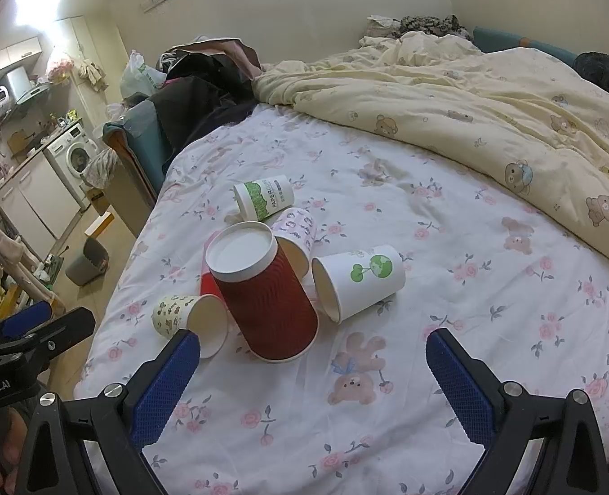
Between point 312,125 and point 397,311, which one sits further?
point 312,125

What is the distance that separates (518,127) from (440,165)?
214 mm

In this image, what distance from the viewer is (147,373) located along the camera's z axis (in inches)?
2.97

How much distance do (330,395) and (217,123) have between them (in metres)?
0.90

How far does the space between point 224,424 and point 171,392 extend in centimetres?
18.7

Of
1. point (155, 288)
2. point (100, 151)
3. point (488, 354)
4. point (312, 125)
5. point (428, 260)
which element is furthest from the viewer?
point (100, 151)

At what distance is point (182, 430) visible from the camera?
8.57 inches

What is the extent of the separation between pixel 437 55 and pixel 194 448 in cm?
134.2

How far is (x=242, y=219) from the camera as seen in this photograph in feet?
1.51

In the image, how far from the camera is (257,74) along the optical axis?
110.7 centimetres

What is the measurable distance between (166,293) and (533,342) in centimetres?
46.4

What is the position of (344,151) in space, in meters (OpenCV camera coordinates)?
(0.081, -0.197, 0.540)

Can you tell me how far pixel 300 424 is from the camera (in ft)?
0.70

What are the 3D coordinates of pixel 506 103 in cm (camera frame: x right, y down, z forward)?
(46.7, -34.1, 45.2)

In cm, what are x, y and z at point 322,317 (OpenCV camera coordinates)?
(2.0, 7.6, 29.4)

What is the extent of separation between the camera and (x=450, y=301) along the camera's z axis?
0.874 feet

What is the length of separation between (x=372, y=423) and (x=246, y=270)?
6.53 inches

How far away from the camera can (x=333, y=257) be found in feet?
0.86

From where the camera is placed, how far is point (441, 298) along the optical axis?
10.74 inches

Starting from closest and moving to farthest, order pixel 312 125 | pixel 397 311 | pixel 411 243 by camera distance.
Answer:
pixel 397 311
pixel 411 243
pixel 312 125

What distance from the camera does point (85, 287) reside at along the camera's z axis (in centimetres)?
124.4

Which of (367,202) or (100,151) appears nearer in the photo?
(367,202)

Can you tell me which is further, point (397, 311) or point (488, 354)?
point (397, 311)
